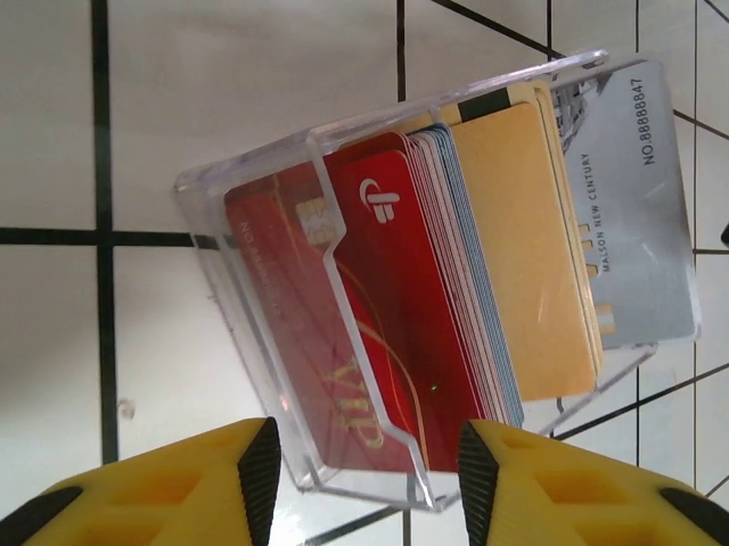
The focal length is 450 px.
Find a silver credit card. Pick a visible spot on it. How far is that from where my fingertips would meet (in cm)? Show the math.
Where the fingertips would meet: pixel (369, 439), depth ~ 9.4 cm
Silver credit card: pixel (613, 114), depth ~ 13.0 cm
Forward = object depth - fingertip depth = 13.0 - 9.4 = 3.6 cm
Right of the fingertips ~ 7.2 cm
Down from the fingertips ~ -8.1 cm
Total distance = sqrt(forward**2 + right**2 + down**2) = sqrt(3.6**2 + 7.2**2 + (-8.1)**2) = 11.4 cm
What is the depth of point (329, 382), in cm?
12.5
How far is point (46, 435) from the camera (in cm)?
10.5
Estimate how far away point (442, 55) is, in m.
0.182
